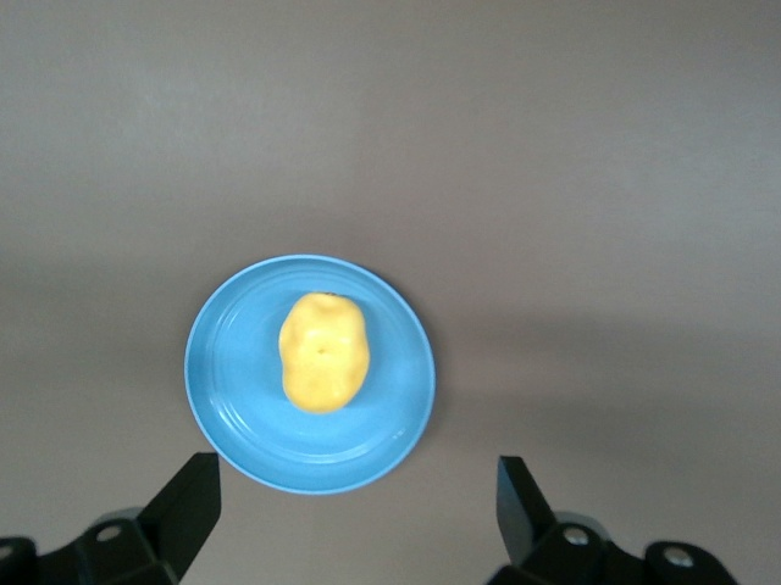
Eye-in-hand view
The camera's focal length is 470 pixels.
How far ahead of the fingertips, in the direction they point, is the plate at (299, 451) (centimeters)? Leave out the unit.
22.7
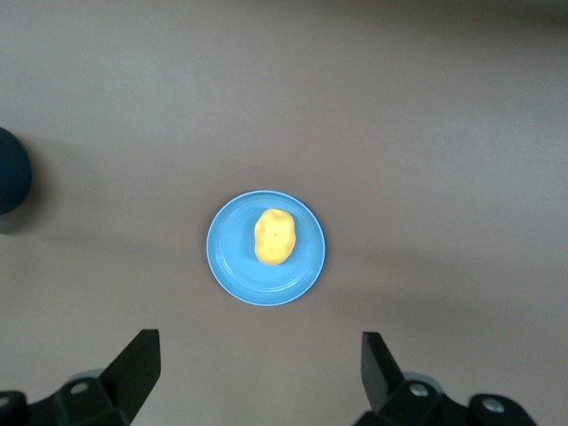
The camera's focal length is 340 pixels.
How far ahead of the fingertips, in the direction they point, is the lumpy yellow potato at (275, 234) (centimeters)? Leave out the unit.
37.6
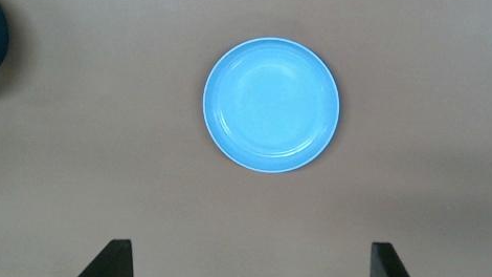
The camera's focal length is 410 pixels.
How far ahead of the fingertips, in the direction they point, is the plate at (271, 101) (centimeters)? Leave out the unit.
44.6
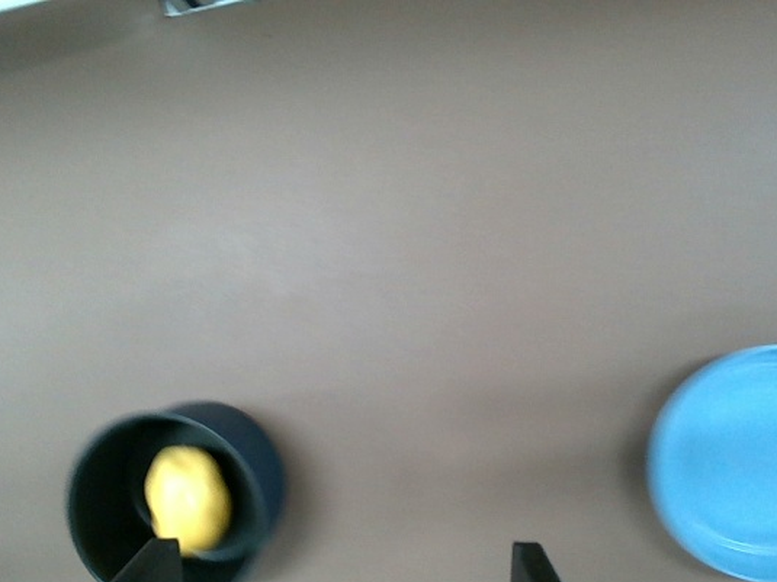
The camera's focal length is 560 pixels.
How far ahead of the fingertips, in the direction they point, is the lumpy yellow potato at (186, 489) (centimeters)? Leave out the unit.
29.5
